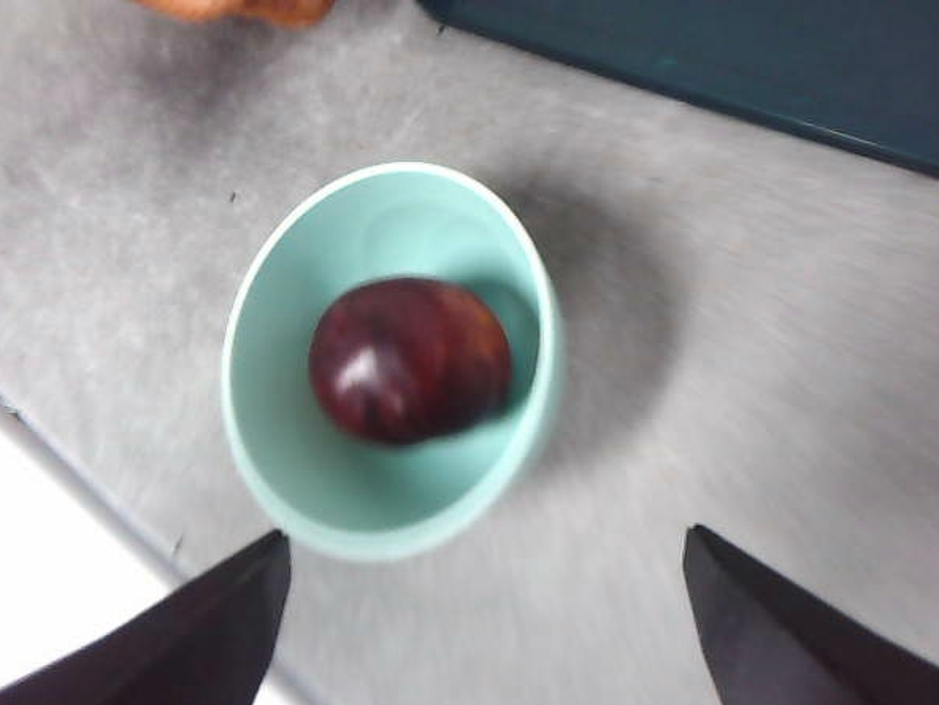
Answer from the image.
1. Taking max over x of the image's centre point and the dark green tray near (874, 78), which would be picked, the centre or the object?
The object
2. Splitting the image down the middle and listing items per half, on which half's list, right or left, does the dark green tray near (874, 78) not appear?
Left
